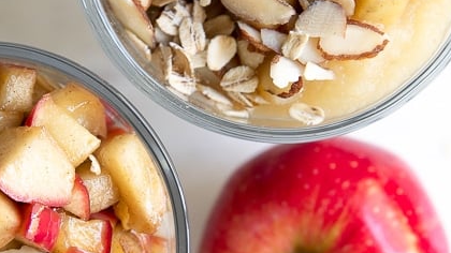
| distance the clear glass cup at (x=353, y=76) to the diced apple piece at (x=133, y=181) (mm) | 64 |
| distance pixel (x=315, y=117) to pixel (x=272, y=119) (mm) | 13 |
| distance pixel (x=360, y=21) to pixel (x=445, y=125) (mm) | 100 |
